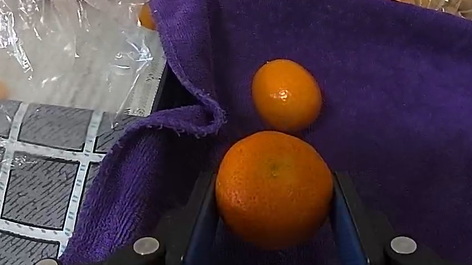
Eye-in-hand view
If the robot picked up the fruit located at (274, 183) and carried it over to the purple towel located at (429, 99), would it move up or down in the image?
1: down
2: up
2
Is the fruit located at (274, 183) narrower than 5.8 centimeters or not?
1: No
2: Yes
2
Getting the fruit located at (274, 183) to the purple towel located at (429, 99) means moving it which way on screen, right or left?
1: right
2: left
1
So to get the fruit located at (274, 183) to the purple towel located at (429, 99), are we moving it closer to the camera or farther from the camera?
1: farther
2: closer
1
